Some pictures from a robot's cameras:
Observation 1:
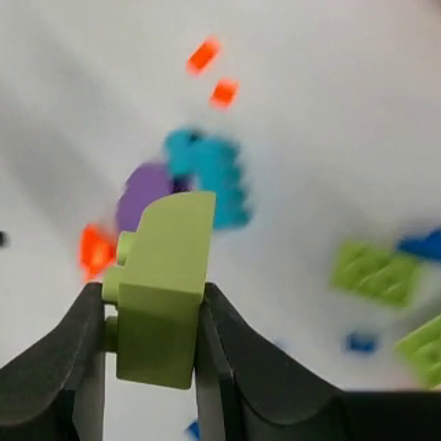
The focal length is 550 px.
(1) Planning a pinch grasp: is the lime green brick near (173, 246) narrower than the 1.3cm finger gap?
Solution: no
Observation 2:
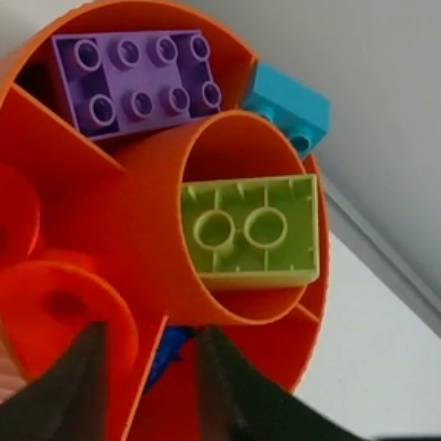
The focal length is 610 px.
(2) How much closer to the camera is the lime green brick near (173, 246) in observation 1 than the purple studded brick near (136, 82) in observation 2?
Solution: 5.3cm
